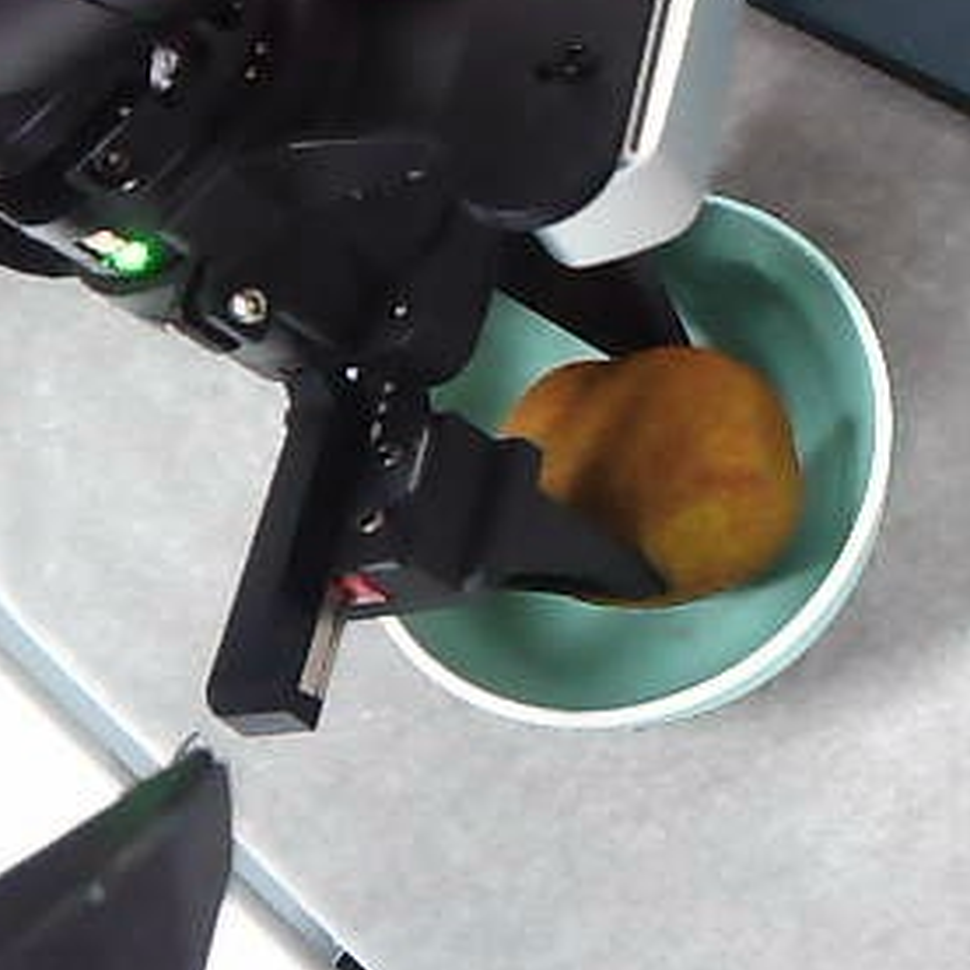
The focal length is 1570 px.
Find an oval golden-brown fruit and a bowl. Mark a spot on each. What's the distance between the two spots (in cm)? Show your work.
Oval golden-brown fruit: pixel (663, 442), depth ~ 32.0 cm
Bowl: pixel (548, 660), depth ~ 34.4 cm
Difference in the image plane ~ 5.4 cm
Depth difference = 34.4 - 32.0 = 2.4 cm
Distance = sqrt(difference in the image plane**2 + depth difference**2) = sqrt(5.4**2 + 2.4**2) = 5.9 cm
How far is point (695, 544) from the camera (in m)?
0.317
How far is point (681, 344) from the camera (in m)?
0.346
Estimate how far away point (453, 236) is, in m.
0.270
